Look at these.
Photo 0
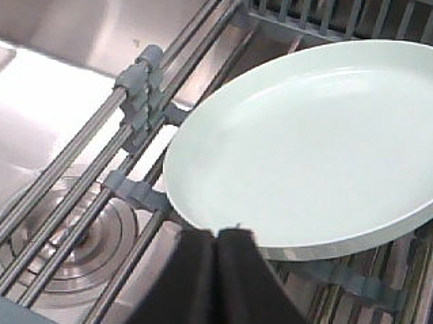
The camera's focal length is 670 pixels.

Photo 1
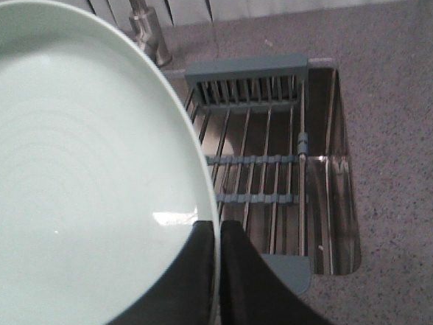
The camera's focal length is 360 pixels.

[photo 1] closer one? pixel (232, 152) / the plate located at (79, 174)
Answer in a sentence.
Looking at pixel (232, 152) and the plate located at (79, 174), what sits nearer the lens is the plate located at (79, 174).
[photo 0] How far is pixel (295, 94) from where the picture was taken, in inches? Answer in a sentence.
The distance from the camera to pixel (295, 94) is 17.0 inches.
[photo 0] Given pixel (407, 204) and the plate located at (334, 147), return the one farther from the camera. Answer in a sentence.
Measured from the camera, the farther of pixel (407, 204) and the plate located at (334, 147) is the plate located at (334, 147).
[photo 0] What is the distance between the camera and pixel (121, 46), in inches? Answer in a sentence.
Pixel (121, 46) is at a depth of 24.0 inches.
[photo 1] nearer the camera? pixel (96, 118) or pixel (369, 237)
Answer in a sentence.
Checking pixel (96, 118) against pixel (369, 237), the one with less depth is pixel (96, 118).
